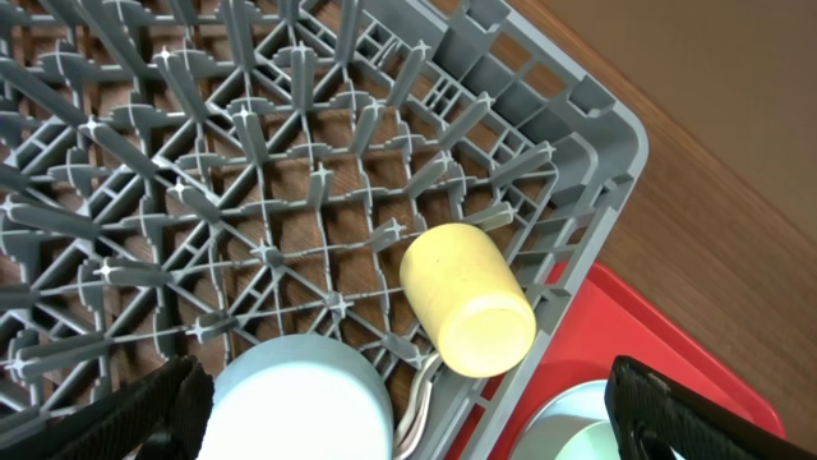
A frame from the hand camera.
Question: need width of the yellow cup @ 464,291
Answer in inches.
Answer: About 2.4 in.

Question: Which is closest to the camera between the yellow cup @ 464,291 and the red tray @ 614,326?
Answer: The yellow cup.

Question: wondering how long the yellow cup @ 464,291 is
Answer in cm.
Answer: About 10.0 cm.

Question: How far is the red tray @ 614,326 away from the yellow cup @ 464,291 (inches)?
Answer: About 8.6 in.

